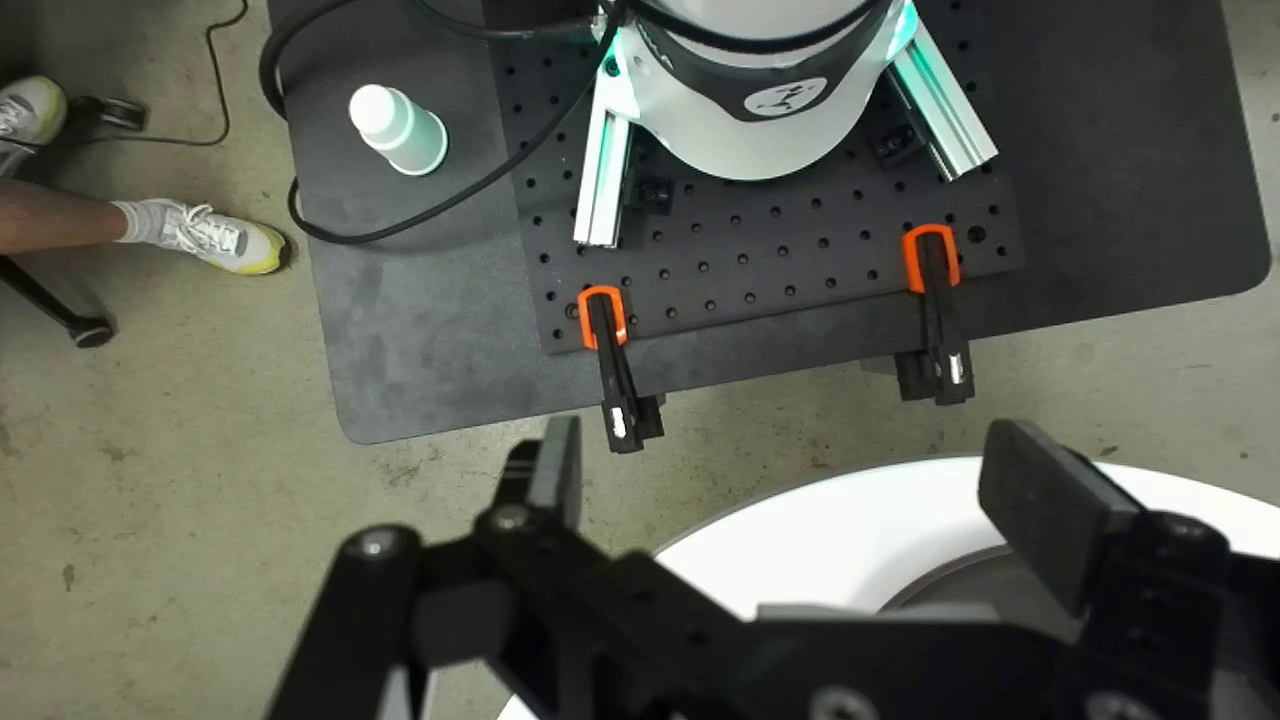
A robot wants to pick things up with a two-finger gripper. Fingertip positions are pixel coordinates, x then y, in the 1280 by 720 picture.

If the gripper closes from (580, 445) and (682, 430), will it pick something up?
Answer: Yes

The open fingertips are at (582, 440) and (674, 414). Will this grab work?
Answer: Yes

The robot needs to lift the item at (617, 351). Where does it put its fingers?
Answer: [[588, 372], [644, 362]]

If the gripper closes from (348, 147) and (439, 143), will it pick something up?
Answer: Yes

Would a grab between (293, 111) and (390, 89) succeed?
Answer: No

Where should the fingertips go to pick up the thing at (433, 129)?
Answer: [[371, 164], [420, 87]]

